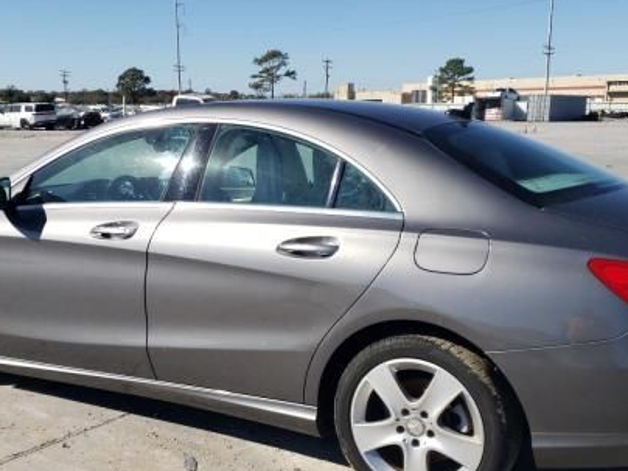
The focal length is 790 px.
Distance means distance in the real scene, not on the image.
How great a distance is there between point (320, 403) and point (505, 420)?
807mm

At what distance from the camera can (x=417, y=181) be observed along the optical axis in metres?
3.13

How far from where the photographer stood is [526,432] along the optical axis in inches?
116

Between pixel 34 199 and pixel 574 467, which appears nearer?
pixel 574 467

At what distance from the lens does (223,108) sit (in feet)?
12.3

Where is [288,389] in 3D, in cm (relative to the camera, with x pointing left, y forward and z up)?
(11, 330, -65)

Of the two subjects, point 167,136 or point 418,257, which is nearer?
point 418,257

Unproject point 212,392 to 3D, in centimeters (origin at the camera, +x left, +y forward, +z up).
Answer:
(46, 351, -70)

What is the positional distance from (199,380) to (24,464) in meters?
0.87

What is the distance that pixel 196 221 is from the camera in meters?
3.54

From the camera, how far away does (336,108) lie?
3.64 m

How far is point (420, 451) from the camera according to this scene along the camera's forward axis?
302 cm

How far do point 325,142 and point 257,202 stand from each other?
40 cm

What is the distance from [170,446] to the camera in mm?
3676

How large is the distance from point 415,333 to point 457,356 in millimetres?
197

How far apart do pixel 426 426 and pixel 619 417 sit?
2.26ft

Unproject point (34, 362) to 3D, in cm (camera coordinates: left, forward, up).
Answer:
(143, 403, -65)

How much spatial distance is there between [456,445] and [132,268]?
5.42 ft

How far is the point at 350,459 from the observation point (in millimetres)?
3208

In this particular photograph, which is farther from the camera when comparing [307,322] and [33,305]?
[33,305]

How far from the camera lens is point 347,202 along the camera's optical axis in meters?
3.25
